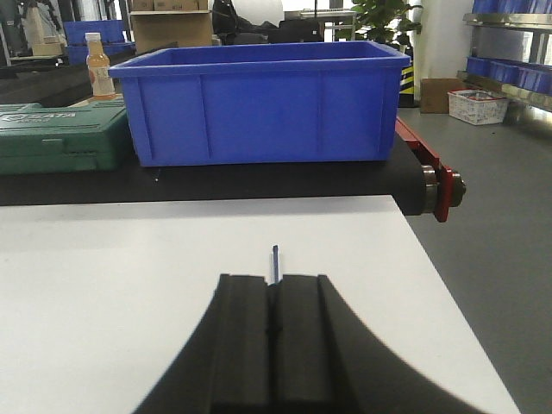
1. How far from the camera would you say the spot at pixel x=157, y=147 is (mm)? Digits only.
733
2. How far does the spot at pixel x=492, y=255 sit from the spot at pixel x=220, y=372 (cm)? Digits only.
200.7
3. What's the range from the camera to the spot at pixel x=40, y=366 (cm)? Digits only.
39.1
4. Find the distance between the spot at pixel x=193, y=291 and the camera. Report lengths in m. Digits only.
0.485
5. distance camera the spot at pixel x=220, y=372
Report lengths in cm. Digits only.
7.9
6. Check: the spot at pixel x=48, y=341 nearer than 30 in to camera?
yes
